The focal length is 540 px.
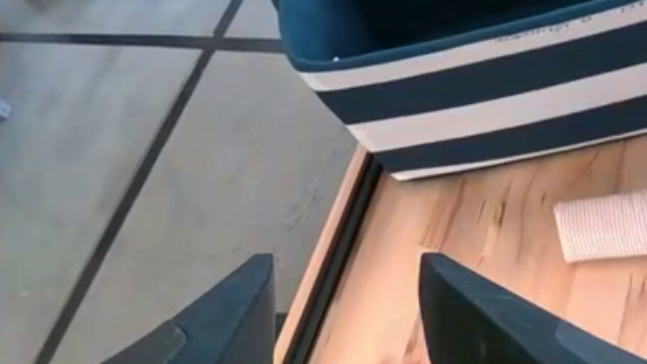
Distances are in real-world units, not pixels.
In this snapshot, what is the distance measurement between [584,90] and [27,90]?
304.1 cm

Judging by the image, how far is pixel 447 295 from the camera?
0.089 meters

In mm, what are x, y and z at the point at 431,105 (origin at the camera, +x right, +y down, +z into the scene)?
(88, -64, 448)

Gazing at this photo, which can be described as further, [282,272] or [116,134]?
[116,134]

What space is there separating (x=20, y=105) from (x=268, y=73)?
155.6 cm

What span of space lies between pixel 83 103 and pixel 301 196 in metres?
1.413

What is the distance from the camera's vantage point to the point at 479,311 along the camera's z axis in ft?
0.258

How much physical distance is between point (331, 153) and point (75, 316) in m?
1.092

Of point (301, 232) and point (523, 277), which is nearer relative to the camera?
point (523, 277)

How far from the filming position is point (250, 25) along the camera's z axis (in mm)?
2331

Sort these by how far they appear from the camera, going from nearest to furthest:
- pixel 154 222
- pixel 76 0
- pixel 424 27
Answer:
pixel 424 27, pixel 154 222, pixel 76 0

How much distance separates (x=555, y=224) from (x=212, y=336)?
1.753ft

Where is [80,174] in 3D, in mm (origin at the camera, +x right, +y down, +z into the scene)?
(-1057, -32, 2276)

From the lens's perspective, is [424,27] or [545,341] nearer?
[545,341]

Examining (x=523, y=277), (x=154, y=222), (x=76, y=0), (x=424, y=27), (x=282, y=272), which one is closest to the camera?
(x=523, y=277)

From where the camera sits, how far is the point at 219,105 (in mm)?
2139

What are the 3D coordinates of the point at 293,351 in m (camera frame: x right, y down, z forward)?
(-0.033, 0.181, 0.571)

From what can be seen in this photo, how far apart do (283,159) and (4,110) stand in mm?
1867

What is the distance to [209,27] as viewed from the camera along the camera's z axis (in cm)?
244.7

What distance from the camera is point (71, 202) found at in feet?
7.240

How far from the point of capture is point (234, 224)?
1.814m

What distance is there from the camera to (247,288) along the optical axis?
0.087 m

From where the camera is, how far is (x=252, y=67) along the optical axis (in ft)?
7.149
